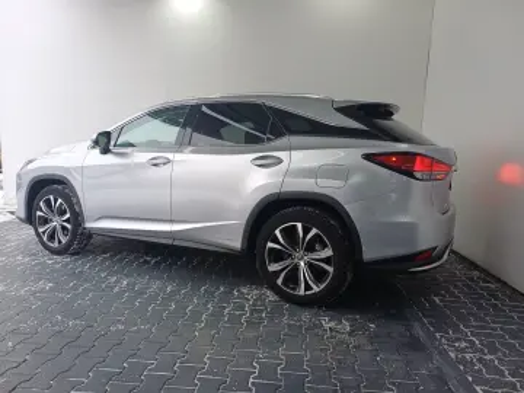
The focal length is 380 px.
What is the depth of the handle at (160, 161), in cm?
344.4
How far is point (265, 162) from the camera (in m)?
2.949
